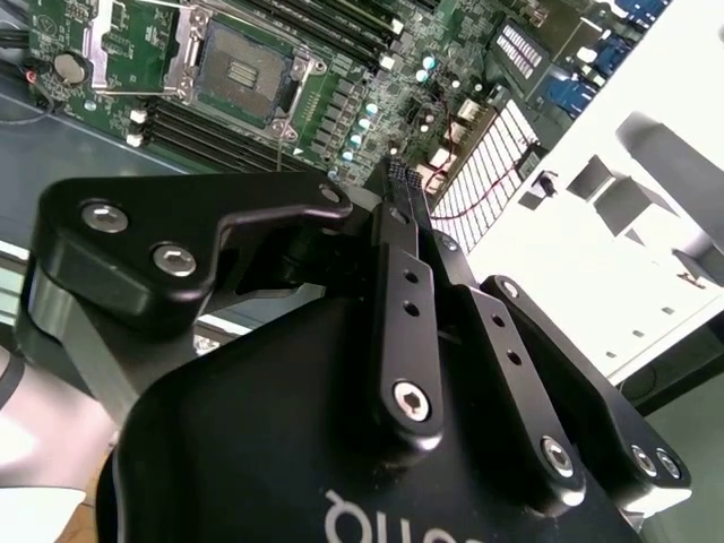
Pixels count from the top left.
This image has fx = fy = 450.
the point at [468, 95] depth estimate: 31.1 centimeters
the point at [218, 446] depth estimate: 5.8 centimeters
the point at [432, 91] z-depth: 31.5 centimeters
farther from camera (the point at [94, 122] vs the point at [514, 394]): the point at [94, 122]
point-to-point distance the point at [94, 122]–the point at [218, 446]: 36.7 centimeters
